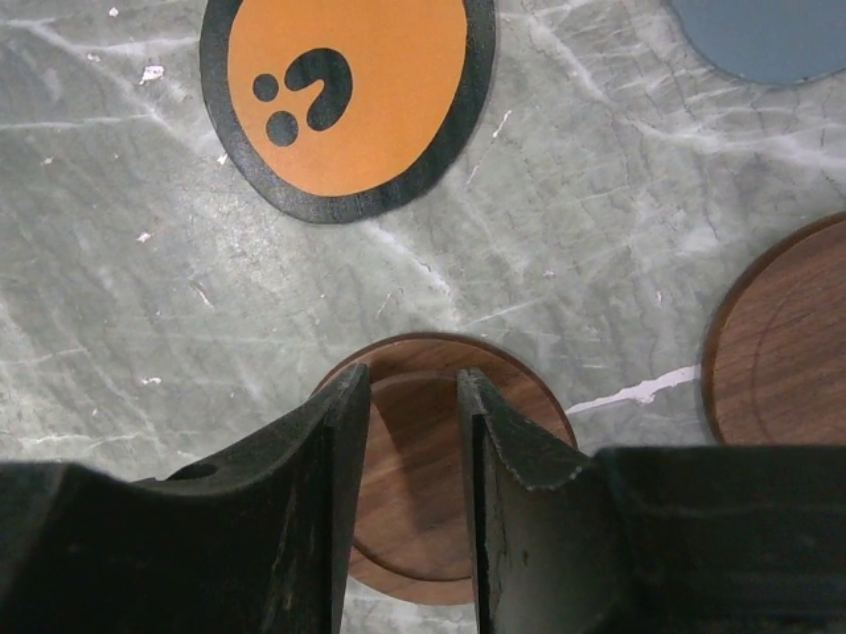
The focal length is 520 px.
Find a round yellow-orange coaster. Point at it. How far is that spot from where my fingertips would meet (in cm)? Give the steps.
Where the fingertips would meet: pixel (422, 372), depth ≈ 14.9 cm
Round yellow-orange coaster: pixel (346, 93), depth ≈ 14.6 cm
Forward = object depth − fingertip depth = 14.6 − 14.9 = -0.3 cm
Right of the fingertips ≈ -2.1 cm
Down from the fingertips ≈ -7.9 cm
Straight-line distance = √(forward² + right² + down²) = √((-0.3)² + (-2.1)² + (-7.9)²) = 8.2 cm
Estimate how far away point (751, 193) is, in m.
0.14
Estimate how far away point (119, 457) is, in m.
0.18
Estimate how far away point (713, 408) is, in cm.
14.8
